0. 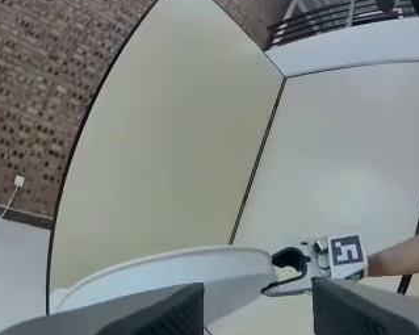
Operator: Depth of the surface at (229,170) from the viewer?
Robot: 1056 mm
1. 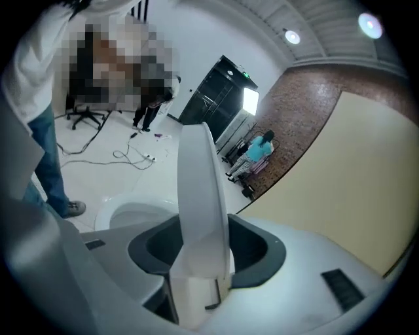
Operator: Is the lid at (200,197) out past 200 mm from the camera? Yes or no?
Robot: No
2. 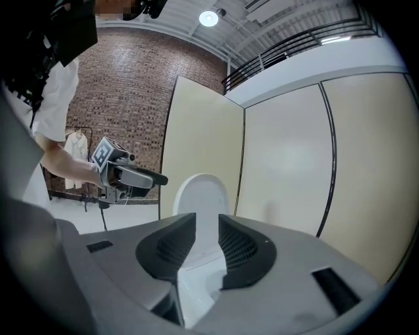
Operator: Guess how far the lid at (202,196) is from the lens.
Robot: 533 mm
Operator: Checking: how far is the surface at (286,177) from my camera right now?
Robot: 681 mm
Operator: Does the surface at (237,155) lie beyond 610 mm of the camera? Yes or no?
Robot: Yes
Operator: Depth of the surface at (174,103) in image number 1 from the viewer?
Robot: 3254 mm
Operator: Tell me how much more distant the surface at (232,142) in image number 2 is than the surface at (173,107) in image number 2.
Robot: 330 mm
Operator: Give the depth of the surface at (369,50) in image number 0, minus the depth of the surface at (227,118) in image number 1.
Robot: -2519 mm
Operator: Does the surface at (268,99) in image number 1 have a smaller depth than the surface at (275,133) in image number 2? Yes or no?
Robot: No
